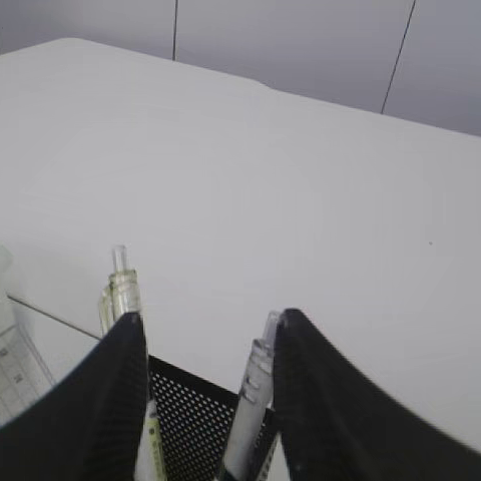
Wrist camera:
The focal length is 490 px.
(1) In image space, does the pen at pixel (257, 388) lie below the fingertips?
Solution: yes
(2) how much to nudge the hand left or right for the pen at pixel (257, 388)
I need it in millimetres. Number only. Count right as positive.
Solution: 16
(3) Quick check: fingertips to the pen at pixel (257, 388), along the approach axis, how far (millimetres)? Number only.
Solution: 22
